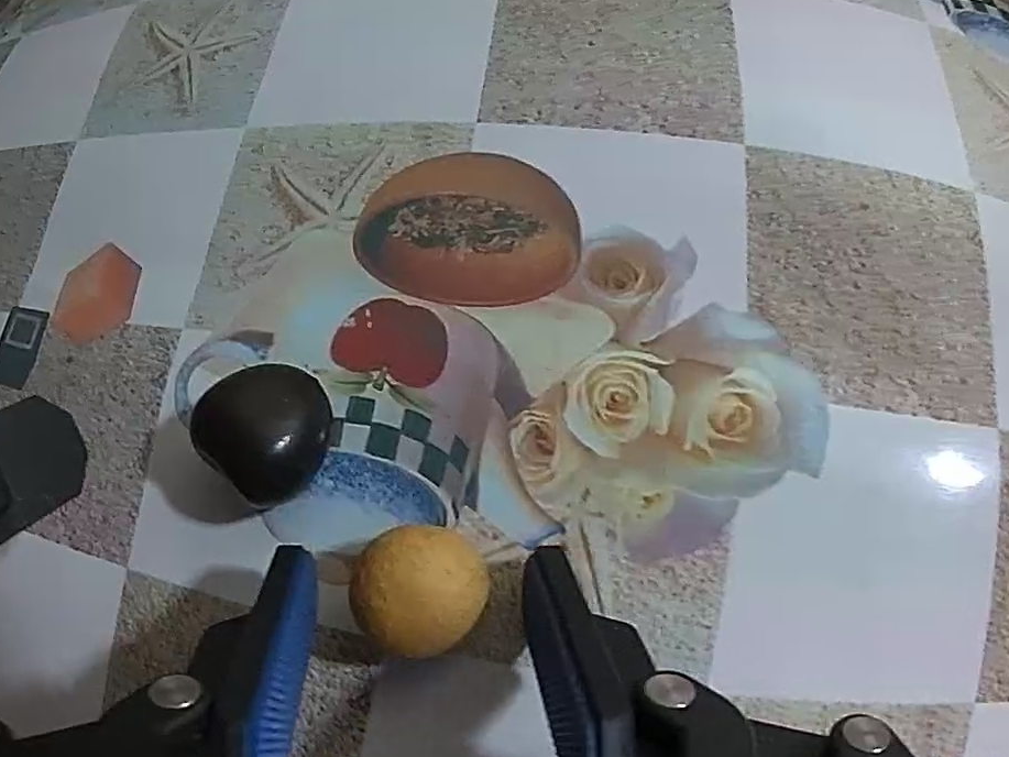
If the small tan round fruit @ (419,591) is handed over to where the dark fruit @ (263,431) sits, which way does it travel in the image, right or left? left
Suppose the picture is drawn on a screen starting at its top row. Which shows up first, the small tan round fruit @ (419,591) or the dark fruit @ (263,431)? the dark fruit
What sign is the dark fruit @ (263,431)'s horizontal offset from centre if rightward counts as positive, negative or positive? negative
